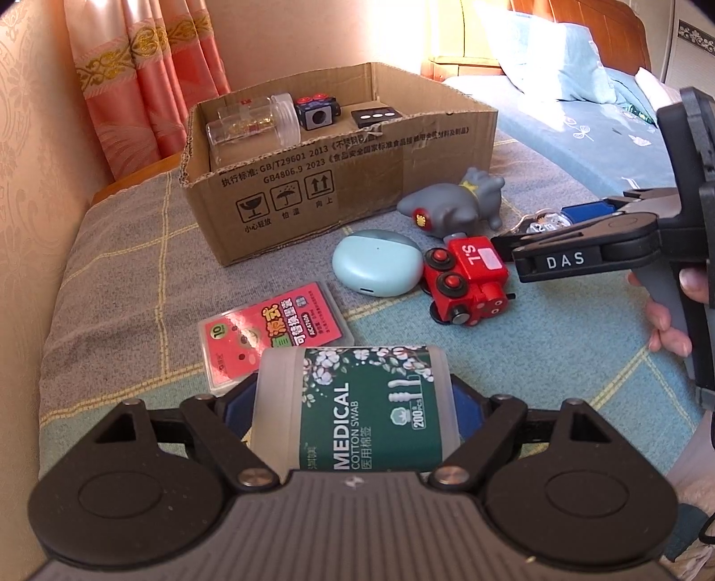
Which one's further back, the point at (372, 302) or the point at (216, 155)? point at (216, 155)
If you stretched a string from the point at (199, 407) straight to the point at (107, 407), how long would it be (cm)? 15.3
Estimate, in the real 3D scene, the distance from the point at (132, 62) to the point at (622, 158). Measure in cm. 105.2
